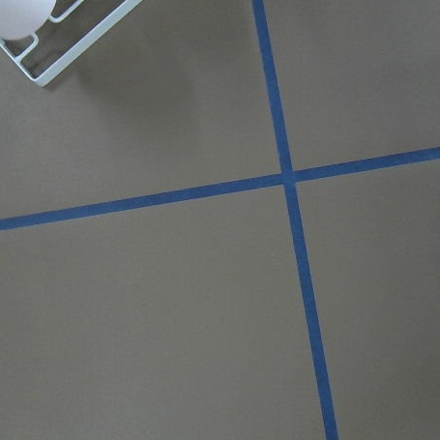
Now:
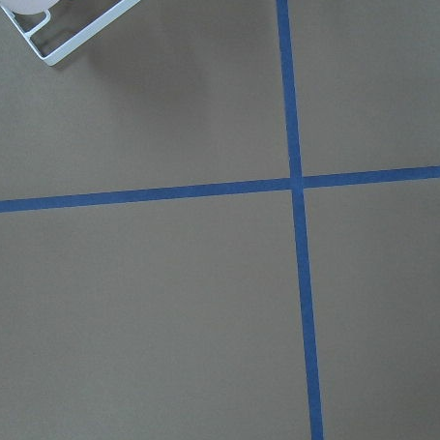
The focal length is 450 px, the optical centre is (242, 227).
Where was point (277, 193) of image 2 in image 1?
[269, 190]
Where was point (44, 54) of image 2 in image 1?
[34, 76]
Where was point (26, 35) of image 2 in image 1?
[16, 59]
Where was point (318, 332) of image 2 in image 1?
[322, 321]
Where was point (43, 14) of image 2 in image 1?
[30, 37]
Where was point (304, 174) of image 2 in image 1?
[294, 169]
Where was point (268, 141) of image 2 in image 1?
[257, 140]
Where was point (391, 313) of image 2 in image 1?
[391, 297]
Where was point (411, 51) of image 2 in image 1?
[388, 41]
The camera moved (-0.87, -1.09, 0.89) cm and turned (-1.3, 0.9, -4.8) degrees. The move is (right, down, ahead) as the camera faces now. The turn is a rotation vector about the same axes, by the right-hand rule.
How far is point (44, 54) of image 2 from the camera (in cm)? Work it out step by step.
In image 1: (34, 76)
Lens distortion: small
Corrected for the turn = (34, 76) rotated by (1.3, -0.9, 4.8) degrees = (38, 46)
Parallax in y = 46 − 54 = -8 px, too small to triangulate
Depth ≈ 39.0 cm
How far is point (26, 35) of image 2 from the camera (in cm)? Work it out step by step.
In image 1: (16, 59)
Lens distortion: small
Corrected for the turn = (16, 59) rotated by (1.3, -0.9, 4.8) degrees = (21, 27)
Parallax in y = 27 − 35 = -8 px, too small to triangulate
Depth ≈ 38.3 cm
